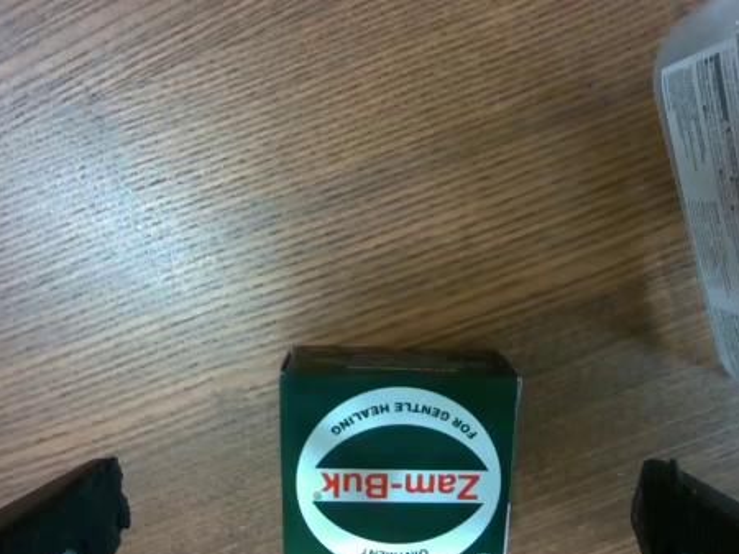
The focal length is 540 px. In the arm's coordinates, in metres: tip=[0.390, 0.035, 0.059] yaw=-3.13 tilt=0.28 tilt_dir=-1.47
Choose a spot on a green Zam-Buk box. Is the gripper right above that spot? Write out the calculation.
Green Zam-Buk box: at (398, 416)
Going straight down, the gripper lands at: (383, 394)
Offset right in the image ≈ 0.004 m
Offset up in the image ≈ -0.006 m
Image right, in the arm's axes = (cos(yaw), sin(yaw)) = (cos(-3.13), sin(-3.13)) = (-1.000, -0.012)
Image up, in the arm's axes = (-sin(yaw), cos(yaw)) = (0.012, -1.000)
Move = offset right × image right + offset up × image up = 0.004 × (-1.000, -0.012) + (-0.006) × (0.012, -1.000) = (-0.004, 0.006) m
New position = tip + move = (0.390, 0.035) + (-0.004, 0.006) = (0.386, 0.041) m
Distance to move = √((-0.004)² + 0.006²) = 0.007 m
Lined up (within 0.02 m)? 0.007 < 0.02, so yes
